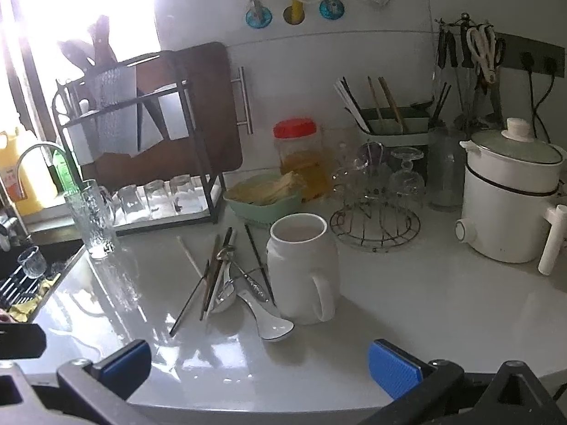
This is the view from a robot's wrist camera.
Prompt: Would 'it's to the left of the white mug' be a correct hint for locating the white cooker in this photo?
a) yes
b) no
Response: b

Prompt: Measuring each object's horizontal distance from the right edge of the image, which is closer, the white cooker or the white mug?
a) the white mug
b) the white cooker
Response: b

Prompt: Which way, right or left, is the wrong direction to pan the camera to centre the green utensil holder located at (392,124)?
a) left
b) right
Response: a

